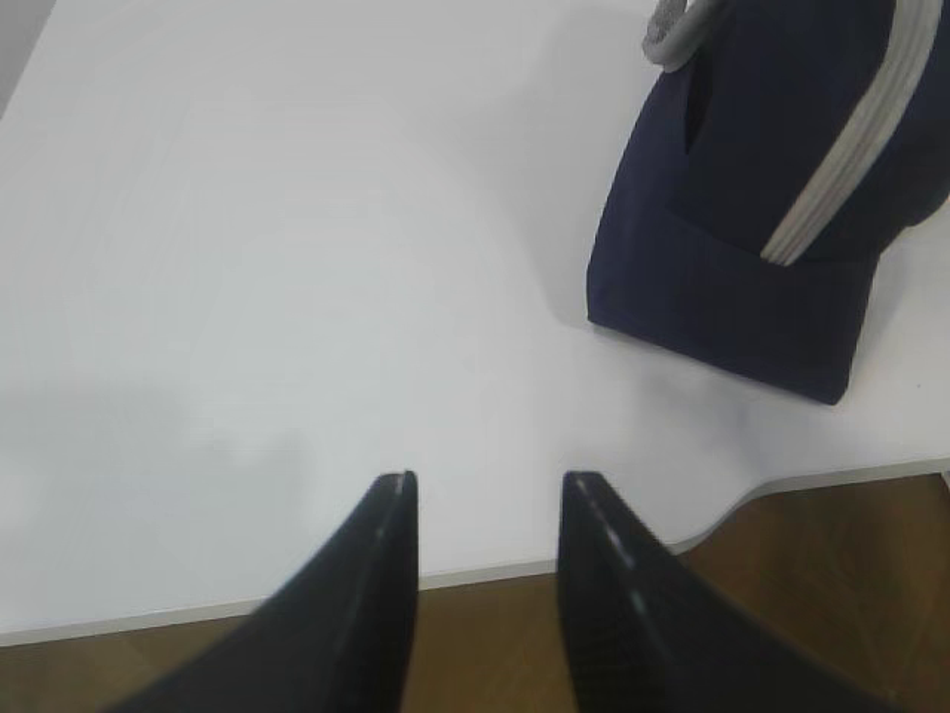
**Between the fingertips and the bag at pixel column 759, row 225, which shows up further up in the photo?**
the bag at pixel column 759, row 225

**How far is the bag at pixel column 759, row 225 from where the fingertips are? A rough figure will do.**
9 inches

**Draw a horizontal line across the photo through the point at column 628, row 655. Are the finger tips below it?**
no

